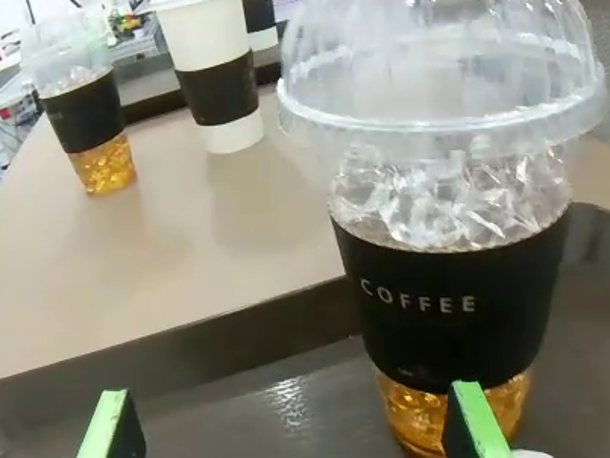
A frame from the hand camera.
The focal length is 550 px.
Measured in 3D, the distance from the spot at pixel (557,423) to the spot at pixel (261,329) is 14.9 cm.
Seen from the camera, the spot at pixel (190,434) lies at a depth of 24.6 cm.
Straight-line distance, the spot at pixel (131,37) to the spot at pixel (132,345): 236.9 cm.
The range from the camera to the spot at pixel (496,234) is 13.2 cm.
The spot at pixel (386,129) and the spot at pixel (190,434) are 18.9 cm apart.
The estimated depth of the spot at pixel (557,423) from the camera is 20.5 cm.
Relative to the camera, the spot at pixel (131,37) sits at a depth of 232.6 cm.
